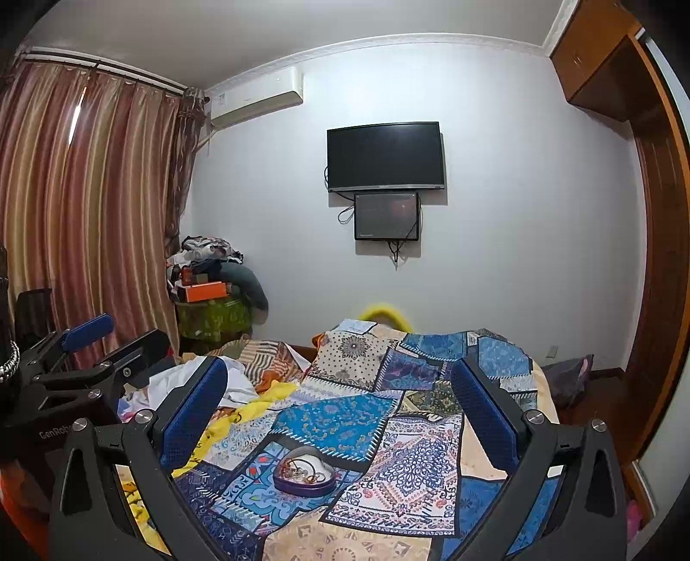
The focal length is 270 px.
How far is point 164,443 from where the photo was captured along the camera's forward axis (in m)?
0.063

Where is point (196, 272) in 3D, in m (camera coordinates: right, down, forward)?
(-0.950, -0.092, 1.645)

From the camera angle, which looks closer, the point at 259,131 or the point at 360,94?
the point at 360,94

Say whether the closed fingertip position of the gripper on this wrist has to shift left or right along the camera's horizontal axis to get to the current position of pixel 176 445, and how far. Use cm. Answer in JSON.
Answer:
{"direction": "left", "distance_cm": 5.7}

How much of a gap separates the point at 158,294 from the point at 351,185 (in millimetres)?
1555

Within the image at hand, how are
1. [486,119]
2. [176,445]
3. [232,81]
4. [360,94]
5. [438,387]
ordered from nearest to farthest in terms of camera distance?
[176,445] < [438,387] < [486,119] < [360,94] < [232,81]

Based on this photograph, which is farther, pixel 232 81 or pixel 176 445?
pixel 232 81

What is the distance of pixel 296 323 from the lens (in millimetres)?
1955

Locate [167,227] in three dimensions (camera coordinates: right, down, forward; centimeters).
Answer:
(-141.9, -48.7, 188.5)

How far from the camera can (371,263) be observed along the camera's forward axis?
1700mm

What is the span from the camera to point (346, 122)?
158.5 cm

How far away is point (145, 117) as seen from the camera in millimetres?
1421

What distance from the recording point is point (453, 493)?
0.269 meters

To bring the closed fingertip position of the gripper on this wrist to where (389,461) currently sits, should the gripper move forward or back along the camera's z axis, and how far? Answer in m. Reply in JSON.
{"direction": "forward", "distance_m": 0.252}

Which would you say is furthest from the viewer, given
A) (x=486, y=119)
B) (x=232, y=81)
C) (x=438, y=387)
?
(x=232, y=81)

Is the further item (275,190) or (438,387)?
(275,190)

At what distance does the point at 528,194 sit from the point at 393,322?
1232 millimetres

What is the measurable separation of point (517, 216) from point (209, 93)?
278.4 centimetres

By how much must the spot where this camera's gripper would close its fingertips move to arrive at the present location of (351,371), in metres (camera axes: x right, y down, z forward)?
(0.047, 0.235, 0.684)

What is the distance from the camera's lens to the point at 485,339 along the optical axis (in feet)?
2.908

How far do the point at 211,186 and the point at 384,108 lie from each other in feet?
5.108

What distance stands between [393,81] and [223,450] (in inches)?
82.92

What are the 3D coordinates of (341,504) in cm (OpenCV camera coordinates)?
(0.8, 30.4, 27.8)

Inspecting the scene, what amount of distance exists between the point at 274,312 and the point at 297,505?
175.5 cm

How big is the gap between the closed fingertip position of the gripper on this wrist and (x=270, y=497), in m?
0.366

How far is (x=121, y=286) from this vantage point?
1422 millimetres

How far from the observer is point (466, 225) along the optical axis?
4.769 feet
